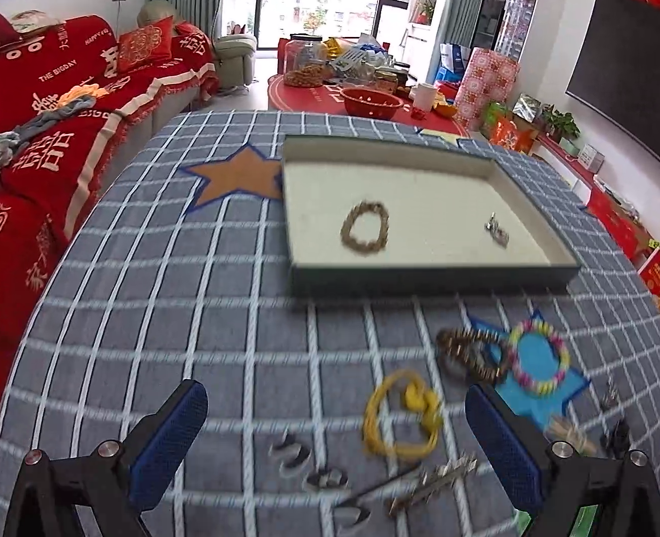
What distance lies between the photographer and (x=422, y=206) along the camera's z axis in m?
0.313

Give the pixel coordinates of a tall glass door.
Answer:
(327, 3)

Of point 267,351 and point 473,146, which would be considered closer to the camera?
point 267,351

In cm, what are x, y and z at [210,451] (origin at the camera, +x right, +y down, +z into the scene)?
(-6.5, 9.7, 13.8)

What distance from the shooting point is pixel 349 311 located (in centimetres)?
21.3

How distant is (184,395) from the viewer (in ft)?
0.297

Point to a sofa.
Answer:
(18,114)

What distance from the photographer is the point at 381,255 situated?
252mm

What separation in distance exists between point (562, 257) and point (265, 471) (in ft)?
1.110

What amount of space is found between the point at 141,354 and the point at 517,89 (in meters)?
3.011

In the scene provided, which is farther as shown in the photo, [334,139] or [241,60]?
[241,60]

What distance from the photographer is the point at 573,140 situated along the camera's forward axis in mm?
1690

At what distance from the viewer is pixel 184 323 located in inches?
7.50

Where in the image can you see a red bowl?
[359, 99]

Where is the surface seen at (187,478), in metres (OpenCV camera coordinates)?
(-0.076, 0.109, 0.124)

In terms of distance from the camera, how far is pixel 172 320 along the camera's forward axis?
0.626 feet

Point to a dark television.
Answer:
(656,72)

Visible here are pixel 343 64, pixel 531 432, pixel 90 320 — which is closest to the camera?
pixel 531 432

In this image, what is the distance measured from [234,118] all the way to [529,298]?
0.476 metres

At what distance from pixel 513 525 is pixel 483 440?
0.379 ft

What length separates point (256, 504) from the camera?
121 millimetres
